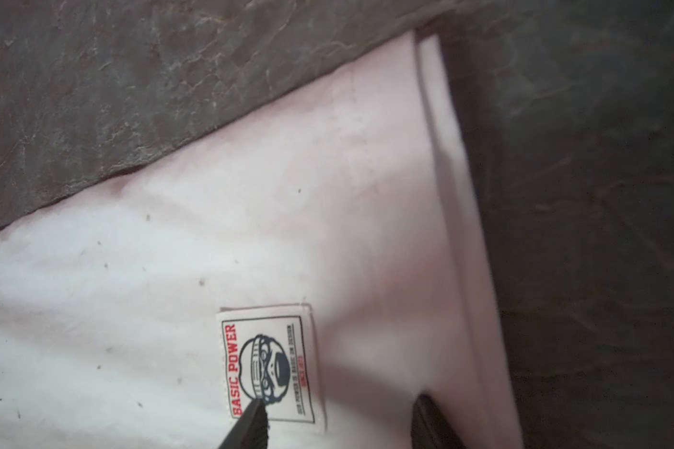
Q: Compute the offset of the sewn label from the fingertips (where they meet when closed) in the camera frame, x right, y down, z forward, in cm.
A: (-2.2, -1.6, 1.9)
